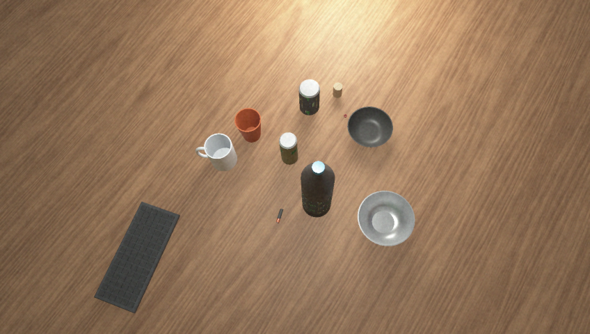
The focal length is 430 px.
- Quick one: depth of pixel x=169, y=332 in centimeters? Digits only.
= 119
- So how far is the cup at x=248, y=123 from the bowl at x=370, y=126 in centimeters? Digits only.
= 40
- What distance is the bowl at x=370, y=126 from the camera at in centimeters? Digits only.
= 139
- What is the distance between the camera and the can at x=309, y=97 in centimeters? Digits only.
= 131
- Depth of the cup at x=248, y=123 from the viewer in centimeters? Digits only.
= 139
